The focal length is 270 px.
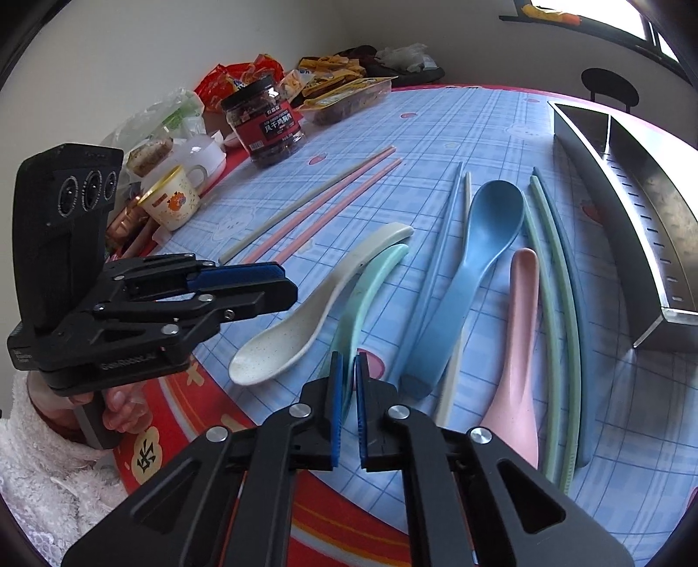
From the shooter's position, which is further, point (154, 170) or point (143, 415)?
point (154, 170)

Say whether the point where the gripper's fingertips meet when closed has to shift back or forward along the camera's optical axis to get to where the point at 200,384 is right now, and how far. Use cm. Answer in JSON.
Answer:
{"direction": "forward", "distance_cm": 3.7}

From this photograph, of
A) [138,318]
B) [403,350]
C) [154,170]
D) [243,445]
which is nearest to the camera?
[243,445]

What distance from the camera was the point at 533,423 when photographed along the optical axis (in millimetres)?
83

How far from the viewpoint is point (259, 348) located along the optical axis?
14.8cm

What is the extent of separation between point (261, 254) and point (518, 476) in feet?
0.77

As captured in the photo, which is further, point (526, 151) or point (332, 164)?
point (332, 164)

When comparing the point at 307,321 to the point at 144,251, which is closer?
the point at 307,321

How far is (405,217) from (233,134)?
0.65 meters

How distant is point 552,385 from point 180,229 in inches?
19.29

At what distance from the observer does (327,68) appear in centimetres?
77.5

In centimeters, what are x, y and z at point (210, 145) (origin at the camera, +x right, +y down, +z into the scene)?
(-27.4, -29.0, 43.1)

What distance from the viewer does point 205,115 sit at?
1.892ft

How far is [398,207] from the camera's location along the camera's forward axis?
20.5cm

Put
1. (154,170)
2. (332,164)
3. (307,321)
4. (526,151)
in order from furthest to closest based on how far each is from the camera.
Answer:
(154,170) → (332,164) → (526,151) → (307,321)

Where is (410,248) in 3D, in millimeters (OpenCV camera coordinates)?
(42, -27, 174)

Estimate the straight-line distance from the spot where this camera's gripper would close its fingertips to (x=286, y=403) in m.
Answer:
0.04

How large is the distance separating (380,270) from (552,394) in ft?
0.38

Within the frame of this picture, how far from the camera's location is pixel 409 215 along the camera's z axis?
7.67 inches

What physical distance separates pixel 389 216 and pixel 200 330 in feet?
0.51

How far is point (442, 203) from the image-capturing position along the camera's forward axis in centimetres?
19.1

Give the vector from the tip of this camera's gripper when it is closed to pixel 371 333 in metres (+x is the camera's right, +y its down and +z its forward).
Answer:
(0.012, -0.013, 0.018)

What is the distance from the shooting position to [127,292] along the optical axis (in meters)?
0.12

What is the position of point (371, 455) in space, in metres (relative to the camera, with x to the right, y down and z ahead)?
(0.007, 0.047, 0.066)

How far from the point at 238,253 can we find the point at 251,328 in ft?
0.34

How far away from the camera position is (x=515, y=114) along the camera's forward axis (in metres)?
0.26

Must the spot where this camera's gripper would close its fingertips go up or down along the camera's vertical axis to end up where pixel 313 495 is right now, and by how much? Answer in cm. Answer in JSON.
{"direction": "down", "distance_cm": 6.2}
